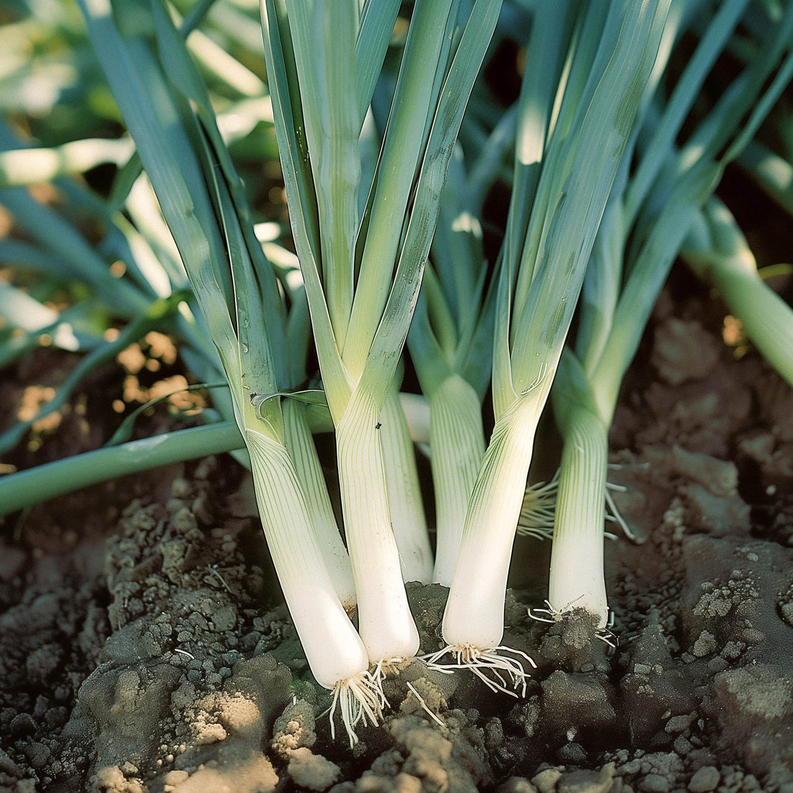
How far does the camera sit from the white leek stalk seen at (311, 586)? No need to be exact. 54 centimetres
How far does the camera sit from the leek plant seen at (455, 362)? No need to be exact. 63 centimetres
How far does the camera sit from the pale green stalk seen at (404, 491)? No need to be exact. 60 centimetres
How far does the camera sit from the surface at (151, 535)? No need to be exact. 64 centimetres
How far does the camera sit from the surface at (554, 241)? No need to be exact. 55 centimetres
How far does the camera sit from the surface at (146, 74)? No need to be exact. 59 centimetres
